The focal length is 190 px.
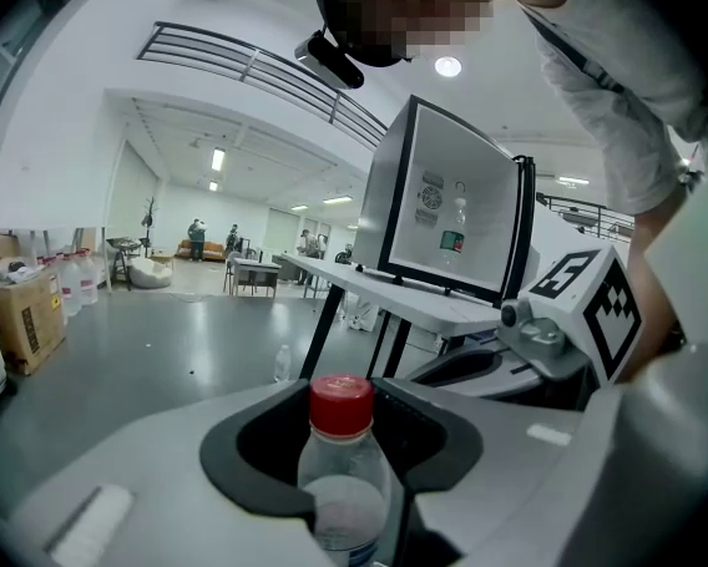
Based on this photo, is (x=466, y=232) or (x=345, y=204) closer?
(x=466, y=232)

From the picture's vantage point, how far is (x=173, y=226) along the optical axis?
4.502 meters

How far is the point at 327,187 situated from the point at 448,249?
4.820 metres

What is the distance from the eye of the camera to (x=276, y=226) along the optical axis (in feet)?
18.910

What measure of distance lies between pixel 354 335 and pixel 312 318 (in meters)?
0.566

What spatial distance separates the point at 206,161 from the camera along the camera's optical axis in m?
3.237

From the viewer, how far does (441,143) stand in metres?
0.485

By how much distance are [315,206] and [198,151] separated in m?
3.501

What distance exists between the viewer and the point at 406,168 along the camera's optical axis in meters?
0.371

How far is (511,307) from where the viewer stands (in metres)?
0.133

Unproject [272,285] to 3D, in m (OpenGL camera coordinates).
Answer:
(-1.237, -0.035, -2.692)

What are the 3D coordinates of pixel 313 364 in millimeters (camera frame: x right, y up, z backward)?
(-161, -330, -712)

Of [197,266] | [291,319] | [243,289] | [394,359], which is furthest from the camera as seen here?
[197,266]

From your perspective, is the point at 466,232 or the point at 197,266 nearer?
the point at 466,232

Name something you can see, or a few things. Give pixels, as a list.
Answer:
- glass-fronted fridge (445,203)

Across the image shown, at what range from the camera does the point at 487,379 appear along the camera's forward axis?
4.23 inches

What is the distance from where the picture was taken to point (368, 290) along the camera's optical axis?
0.259 meters

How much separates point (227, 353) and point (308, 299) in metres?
1.967
